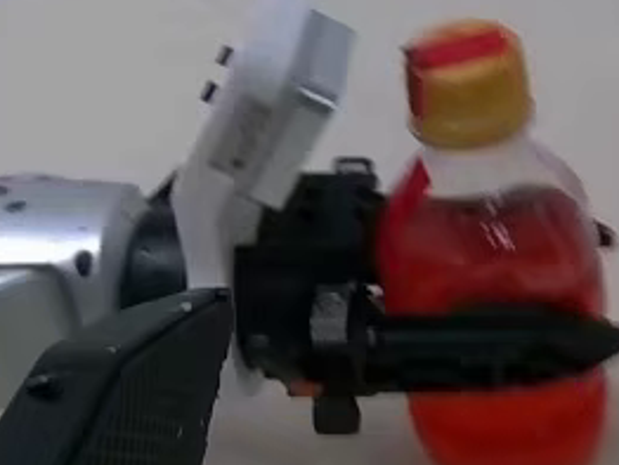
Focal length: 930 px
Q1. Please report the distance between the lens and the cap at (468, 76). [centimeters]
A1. 21.6 centimeters

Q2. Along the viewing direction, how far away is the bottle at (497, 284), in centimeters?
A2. 24.0 centimeters

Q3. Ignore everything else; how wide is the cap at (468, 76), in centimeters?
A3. 2.9 centimeters

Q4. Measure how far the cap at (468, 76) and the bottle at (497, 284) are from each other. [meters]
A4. 0.056 meters

